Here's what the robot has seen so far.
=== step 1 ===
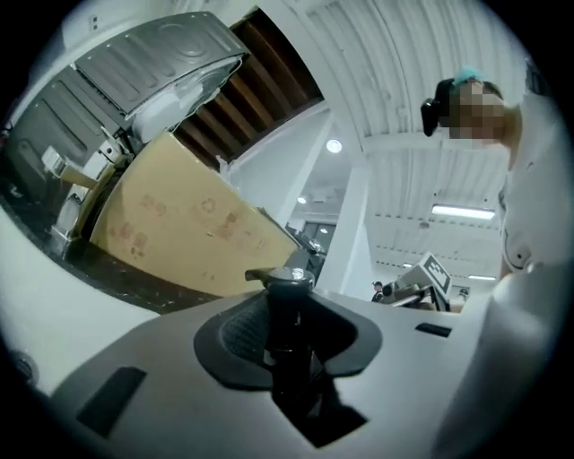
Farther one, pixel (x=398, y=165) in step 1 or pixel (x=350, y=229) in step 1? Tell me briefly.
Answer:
Pixel (x=398, y=165) in step 1, I'd say.
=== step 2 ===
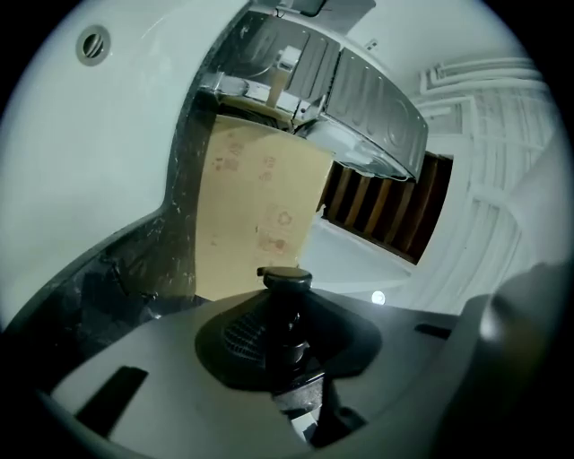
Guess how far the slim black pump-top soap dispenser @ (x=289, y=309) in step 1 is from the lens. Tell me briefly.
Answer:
Somewhere near 0.09 metres.
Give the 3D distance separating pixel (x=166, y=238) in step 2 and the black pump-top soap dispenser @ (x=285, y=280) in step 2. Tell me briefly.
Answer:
I get 0.19 metres.
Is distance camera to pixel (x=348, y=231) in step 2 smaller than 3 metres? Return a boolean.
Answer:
true
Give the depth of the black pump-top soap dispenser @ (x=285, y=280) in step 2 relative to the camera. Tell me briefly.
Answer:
It's roughly 0.09 metres from the lens.
